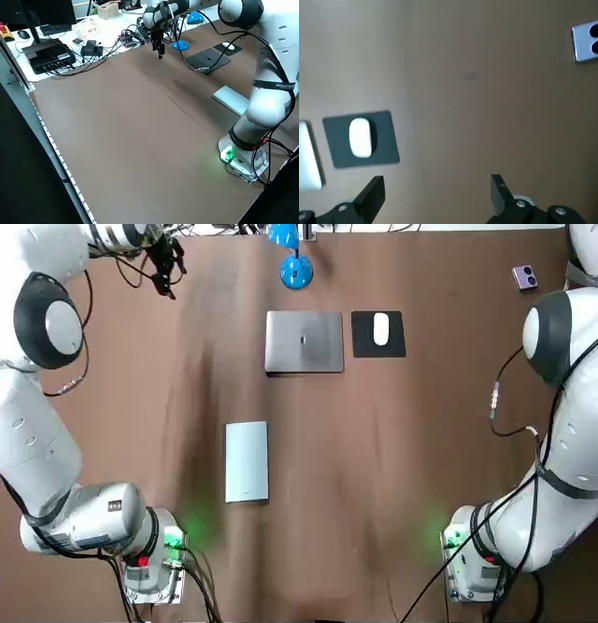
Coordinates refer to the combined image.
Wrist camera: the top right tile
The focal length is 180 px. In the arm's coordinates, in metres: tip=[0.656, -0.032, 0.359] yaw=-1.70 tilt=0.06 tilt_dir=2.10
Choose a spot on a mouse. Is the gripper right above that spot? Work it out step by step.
Mouse: at (360, 136)
Going straight down, the gripper lands at: (452, 112)
Offset right in the picture ≈ -0.261 m
Offset up in the picture ≈ -0.063 m
Picture right, in the arm's axes = (cos(yaw), sin(yaw)) = (cos(-1.70), sin(-1.70)) = (-0.129, -0.992)
Picture up, in the arm's axes = (-sin(yaw), cos(yaw)) = (0.992, -0.129)
Move = offset right × picture right + offset up × picture up = -0.261 × (-0.129, -0.992) + (-0.063) × (0.992, -0.129) = (-0.029, 0.267) m
Goal = tip + move = (0.656, -0.032) + (-0.029, 0.267) = (0.627, 0.235) m
Length of the move = √((-0.029)² + 0.267²) = 0.269 m
Lined up (within 0.02 m)? 0.269 ≥ 0.02, so no
